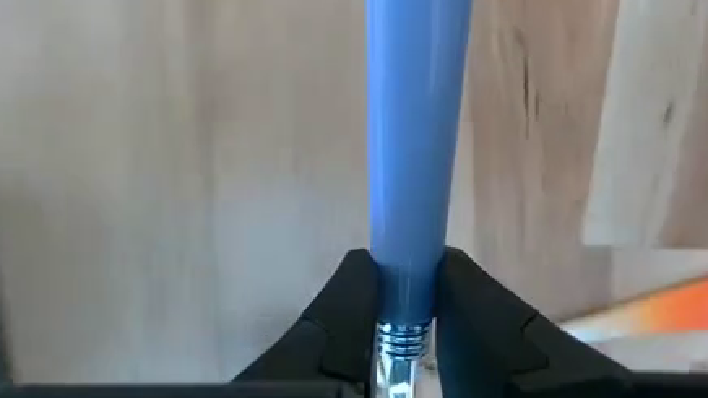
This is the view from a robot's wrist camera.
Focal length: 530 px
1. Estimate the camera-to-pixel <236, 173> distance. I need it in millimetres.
151
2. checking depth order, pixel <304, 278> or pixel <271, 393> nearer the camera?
pixel <271, 393>
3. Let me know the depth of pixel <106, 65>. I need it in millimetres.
142
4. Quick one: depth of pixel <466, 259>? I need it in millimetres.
99
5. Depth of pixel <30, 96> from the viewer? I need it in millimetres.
144
